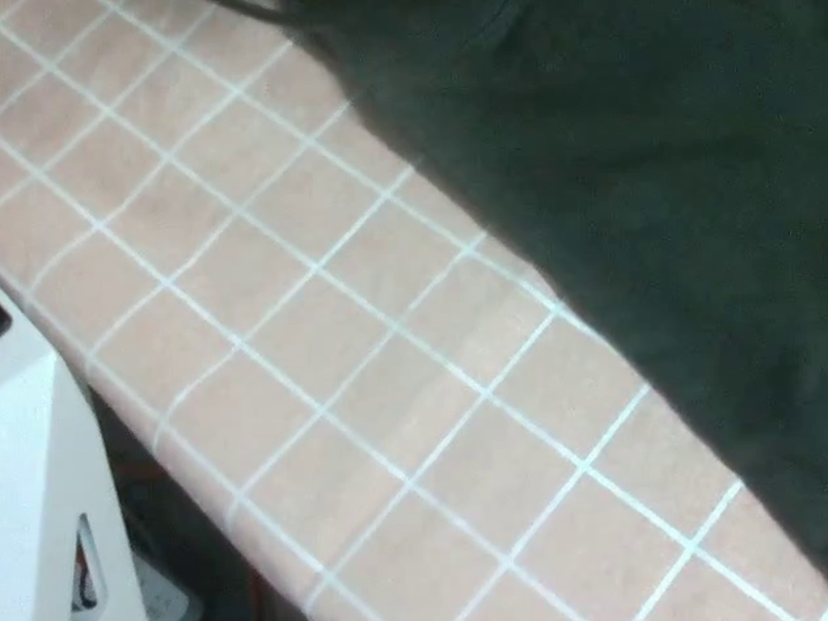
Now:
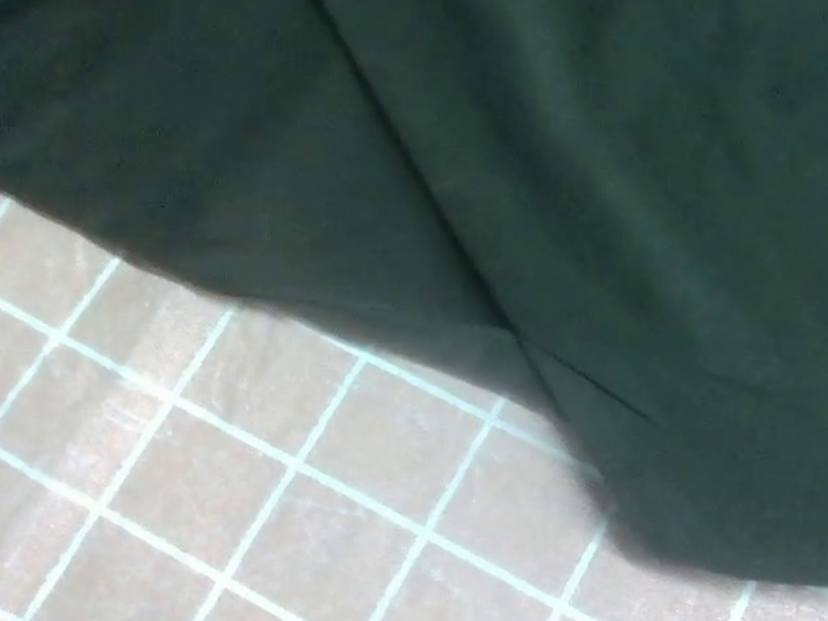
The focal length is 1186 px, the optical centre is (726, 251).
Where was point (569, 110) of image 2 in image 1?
out of view
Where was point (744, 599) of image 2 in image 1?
out of view
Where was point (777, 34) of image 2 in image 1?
out of view
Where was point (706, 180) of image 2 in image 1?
out of view
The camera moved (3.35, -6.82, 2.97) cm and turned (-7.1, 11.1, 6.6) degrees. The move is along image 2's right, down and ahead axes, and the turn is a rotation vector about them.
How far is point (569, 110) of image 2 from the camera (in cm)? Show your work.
Match in image 1: out of view, so can't triangulate
Estimated depth ≈ 41.2 cm
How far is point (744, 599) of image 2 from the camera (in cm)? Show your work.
Match in image 1: out of view, so can't triangulate
Estimated depth ≈ 35.6 cm
